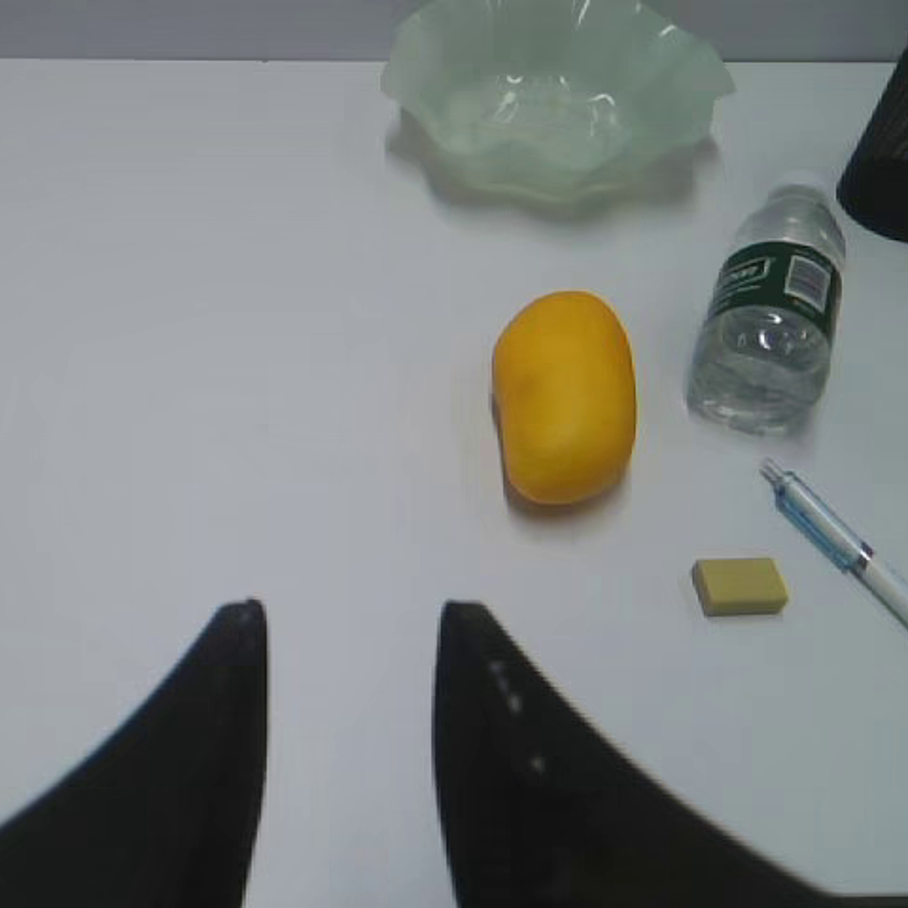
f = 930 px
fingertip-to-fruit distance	31.6 cm
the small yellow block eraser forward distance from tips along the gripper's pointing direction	23.8 cm
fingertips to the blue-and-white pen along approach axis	28.1 cm
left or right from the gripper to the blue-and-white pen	Right
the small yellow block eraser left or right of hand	Right
